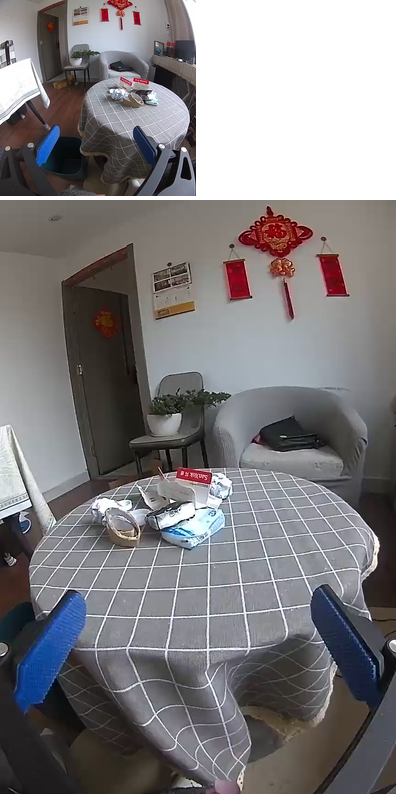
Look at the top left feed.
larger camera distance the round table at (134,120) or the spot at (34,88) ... the spot at (34,88)
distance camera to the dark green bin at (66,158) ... 0.57 meters
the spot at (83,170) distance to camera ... 0.34 meters
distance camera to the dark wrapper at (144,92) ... 0.33 meters
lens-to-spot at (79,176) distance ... 0.33 meters
